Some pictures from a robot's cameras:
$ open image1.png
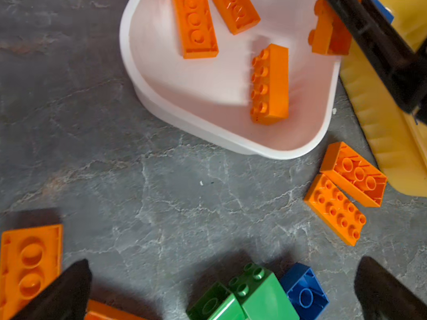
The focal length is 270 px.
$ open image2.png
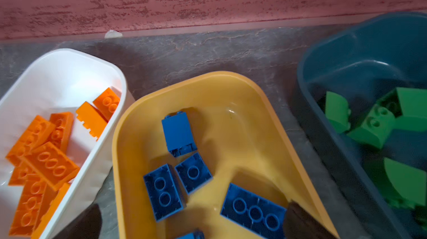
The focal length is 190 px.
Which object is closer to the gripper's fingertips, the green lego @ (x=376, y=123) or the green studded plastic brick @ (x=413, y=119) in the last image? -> the green lego
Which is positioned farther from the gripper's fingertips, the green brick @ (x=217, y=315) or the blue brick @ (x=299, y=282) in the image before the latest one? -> the blue brick
